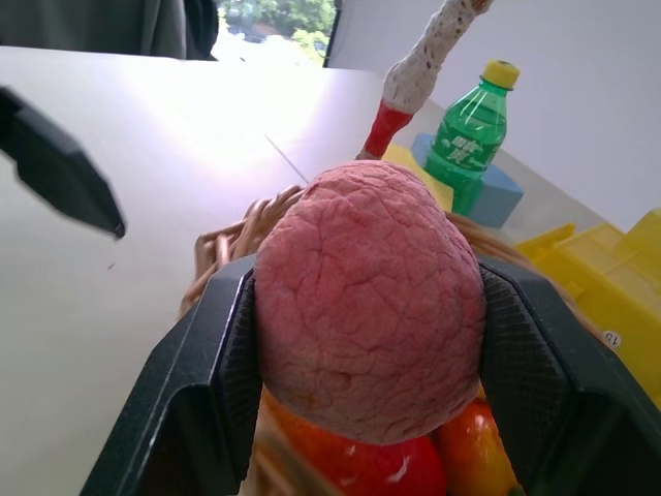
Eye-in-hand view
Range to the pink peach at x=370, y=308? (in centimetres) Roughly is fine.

Approximately 7 centimetres

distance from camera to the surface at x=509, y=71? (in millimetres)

Approximately 363 millimetres

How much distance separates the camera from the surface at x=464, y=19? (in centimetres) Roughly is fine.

Approximately 17 centimetres

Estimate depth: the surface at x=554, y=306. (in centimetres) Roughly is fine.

Approximately 7 centimetres

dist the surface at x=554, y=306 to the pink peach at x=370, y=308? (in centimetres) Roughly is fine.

Approximately 3 centimetres

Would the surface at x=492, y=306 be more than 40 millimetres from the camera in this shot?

Yes

